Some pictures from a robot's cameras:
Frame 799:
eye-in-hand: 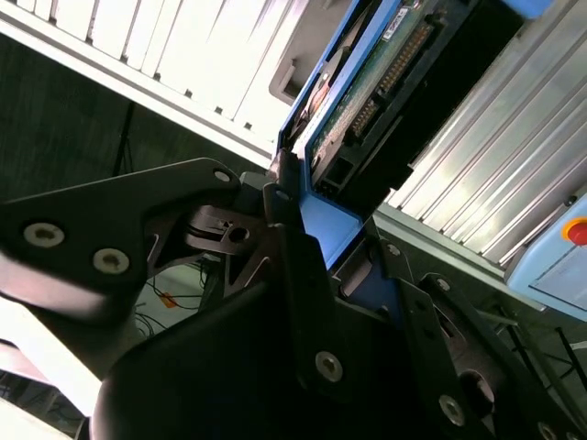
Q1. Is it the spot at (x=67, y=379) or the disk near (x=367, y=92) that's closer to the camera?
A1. The spot at (x=67, y=379).

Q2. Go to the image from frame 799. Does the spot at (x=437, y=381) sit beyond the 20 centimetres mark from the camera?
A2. Nope.

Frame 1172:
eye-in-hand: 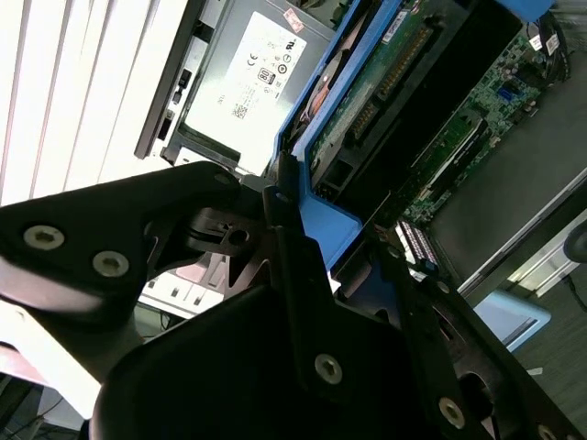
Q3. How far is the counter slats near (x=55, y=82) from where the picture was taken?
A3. 42.6 centimetres.

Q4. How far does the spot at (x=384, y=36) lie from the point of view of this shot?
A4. 13.1 centimetres.

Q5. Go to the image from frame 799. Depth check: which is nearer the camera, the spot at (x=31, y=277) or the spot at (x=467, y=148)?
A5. The spot at (x=31, y=277).

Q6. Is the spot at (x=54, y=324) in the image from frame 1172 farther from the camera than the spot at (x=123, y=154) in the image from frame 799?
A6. Nope.

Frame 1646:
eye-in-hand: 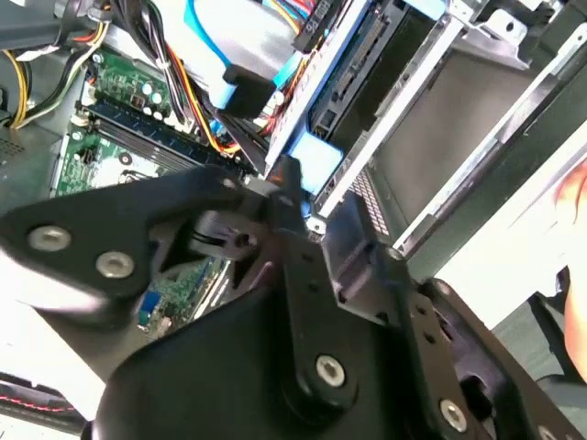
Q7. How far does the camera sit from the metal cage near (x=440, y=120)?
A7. 24.8 centimetres.

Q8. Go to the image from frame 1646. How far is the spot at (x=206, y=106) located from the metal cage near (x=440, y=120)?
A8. 16.2 centimetres.

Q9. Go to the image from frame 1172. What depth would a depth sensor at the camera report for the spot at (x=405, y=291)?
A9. 10.3 centimetres.

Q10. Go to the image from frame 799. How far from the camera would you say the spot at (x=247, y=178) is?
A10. 12.2 centimetres.

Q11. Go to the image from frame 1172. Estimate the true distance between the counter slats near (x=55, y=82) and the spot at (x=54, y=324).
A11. 46.9 centimetres.

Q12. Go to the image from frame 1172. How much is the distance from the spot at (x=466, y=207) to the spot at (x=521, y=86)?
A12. 14.8 centimetres.

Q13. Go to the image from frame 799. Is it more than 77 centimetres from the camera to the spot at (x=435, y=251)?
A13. Nope.

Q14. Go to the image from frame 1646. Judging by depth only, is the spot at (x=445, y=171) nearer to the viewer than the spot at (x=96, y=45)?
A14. Yep.

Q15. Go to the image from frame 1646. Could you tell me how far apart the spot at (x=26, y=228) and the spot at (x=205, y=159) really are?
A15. 24.8 centimetres.

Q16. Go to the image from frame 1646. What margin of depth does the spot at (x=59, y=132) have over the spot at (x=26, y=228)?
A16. 26.0 centimetres.

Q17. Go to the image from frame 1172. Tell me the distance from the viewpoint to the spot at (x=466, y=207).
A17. 43.8 centimetres.

